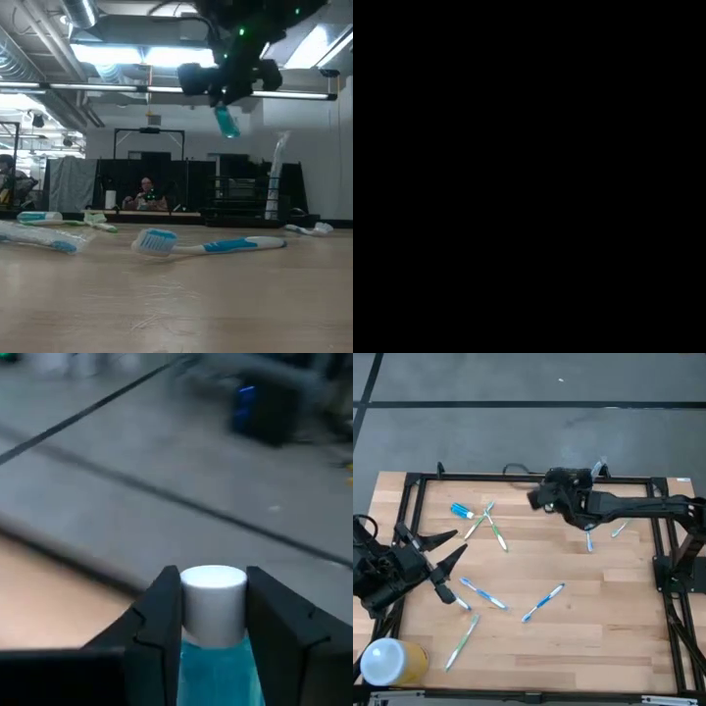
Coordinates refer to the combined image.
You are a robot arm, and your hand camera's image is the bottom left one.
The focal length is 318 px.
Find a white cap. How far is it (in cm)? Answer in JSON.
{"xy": [214, 610], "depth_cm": 9.0}
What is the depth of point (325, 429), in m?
3.097
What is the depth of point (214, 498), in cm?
197.1
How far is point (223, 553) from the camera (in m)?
1.643
